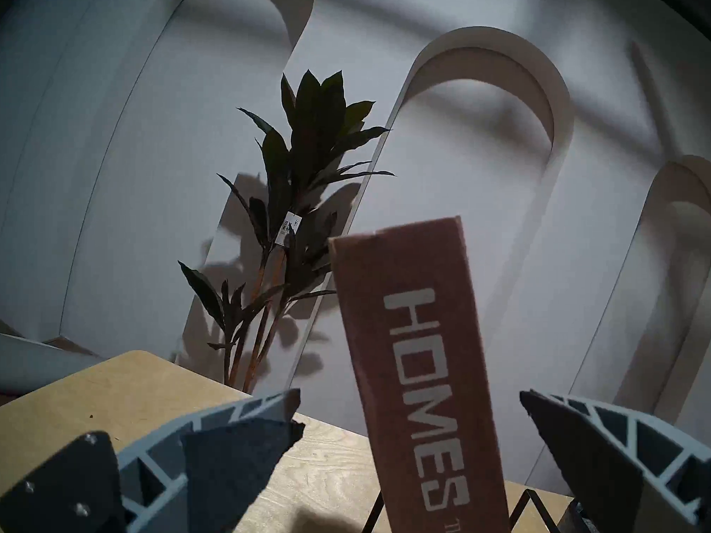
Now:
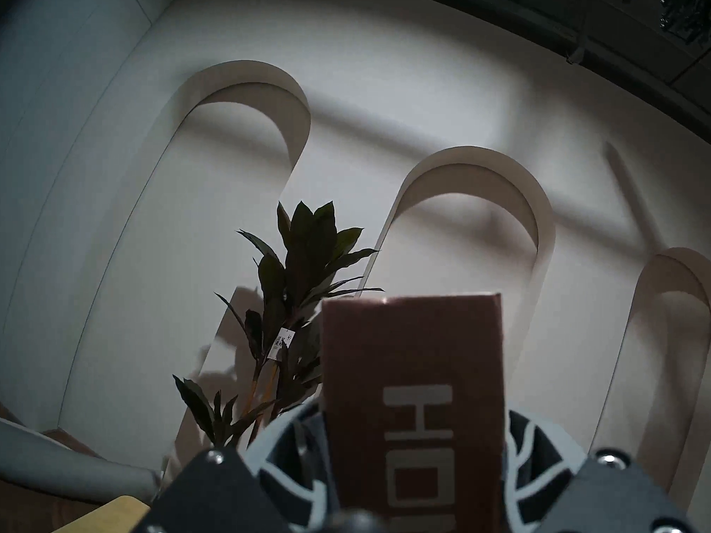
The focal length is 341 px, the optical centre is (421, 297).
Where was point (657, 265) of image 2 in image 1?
[671, 173]
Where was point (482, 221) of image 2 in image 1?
[496, 111]
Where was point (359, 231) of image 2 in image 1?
[369, 106]
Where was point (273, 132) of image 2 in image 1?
[272, 13]
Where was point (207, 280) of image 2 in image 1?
[207, 168]
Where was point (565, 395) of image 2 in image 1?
[569, 294]
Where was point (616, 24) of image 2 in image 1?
out of view
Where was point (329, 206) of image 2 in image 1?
[338, 76]
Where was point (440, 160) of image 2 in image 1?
[455, 42]
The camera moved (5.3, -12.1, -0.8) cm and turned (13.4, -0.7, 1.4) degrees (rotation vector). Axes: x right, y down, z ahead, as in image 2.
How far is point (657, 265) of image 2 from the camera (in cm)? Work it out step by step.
Match in image 1: (671, 173)
Lens distortion: too large to triangulate
Estimated depth ≈ 191.1 cm
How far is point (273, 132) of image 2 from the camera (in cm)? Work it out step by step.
Match in image 1: (272, 13)
Lens distortion: too large to triangulate
Estimated depth ≈ 171.0 cm
